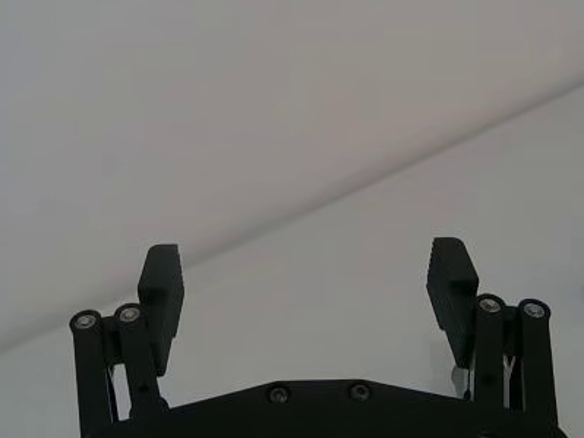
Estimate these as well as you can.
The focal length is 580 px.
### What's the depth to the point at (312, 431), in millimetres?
It's about 100 mm away.

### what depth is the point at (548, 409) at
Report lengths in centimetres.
11.9 cm from the camera.

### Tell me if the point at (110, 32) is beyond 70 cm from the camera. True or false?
false

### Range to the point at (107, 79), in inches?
That's 11.7 in.

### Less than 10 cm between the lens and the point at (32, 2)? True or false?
false

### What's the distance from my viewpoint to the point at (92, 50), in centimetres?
The camera is 28.7 cm from the point at (92, 50).

